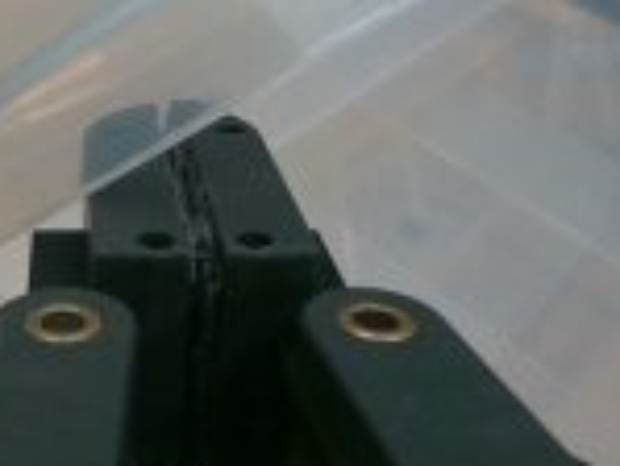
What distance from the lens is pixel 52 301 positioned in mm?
77

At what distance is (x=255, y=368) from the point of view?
0.089 metres

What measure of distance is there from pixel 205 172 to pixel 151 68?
1.3 centimetres

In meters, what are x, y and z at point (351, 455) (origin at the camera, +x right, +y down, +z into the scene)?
(0.003, 0.017, 0.072)

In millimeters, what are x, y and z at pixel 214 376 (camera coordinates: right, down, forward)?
(-9, 14, 89)

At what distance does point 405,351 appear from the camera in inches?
3.09

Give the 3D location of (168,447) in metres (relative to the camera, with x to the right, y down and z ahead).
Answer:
(-0.014, 0.021, 0.089)

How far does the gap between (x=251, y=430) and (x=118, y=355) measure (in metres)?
0.024

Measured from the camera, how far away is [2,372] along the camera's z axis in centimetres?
6.8

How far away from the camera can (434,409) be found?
0.236ft

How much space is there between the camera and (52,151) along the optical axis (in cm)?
9.5

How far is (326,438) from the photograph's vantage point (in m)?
0.076

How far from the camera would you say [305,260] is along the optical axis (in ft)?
0.284

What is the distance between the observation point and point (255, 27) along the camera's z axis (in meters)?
0.092

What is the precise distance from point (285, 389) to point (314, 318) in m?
0.011
